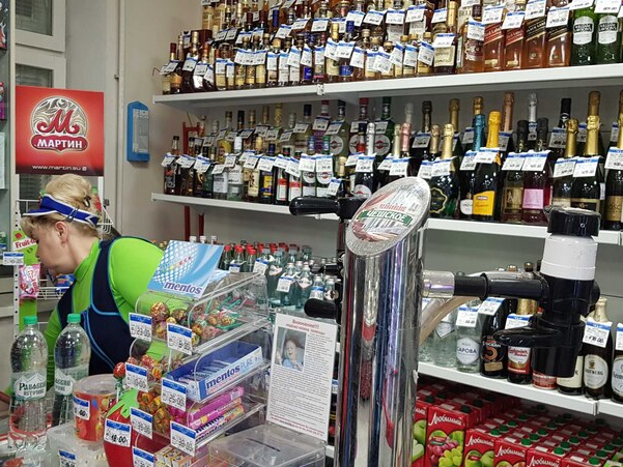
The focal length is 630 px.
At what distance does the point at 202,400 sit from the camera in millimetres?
1125

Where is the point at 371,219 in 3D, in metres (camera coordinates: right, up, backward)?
(0.05, 0.01, -0.56)

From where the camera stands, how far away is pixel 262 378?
126 cm

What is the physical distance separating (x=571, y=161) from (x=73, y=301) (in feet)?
5.72

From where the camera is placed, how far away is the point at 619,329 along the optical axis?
1.98 metres

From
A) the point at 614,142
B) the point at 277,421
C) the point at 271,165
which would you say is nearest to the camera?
the point at 277,421

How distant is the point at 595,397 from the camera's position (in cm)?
204

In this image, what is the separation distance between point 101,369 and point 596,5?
1.94 m

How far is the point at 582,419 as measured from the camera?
93.9 inches

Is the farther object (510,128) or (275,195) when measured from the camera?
(275,195)

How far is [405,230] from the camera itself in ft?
1.73

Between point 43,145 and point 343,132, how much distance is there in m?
1.48

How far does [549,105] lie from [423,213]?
223 cm

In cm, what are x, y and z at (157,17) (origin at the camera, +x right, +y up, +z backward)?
(-95, 134, -387)

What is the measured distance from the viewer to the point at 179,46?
350 centimetres

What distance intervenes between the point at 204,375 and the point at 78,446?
0.40 m

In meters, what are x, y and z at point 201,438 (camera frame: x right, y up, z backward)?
(-0.20, -0.37, -1.13)

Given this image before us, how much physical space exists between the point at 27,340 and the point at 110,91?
2399mm

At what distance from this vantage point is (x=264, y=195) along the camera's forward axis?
3.05 meters

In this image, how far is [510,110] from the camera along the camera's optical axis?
233 centimetres

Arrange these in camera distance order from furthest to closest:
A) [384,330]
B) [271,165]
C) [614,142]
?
1. [271,165]
2. [614,142]
3. [384,330]
